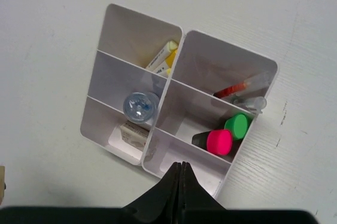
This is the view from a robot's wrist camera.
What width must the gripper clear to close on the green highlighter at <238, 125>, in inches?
I'd estimate 0.9 inches.
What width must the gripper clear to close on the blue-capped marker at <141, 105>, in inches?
I'd estimate 1.3 inches.
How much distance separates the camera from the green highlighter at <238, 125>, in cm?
Roughly 23.1 centimeters from the viewpoint.
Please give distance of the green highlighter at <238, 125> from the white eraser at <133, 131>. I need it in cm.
15.7 centimeters or so.
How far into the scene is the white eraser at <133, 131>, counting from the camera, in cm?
It's 32.4 centimeters away.
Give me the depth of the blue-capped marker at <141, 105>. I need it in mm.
231 millimeters from the camera.
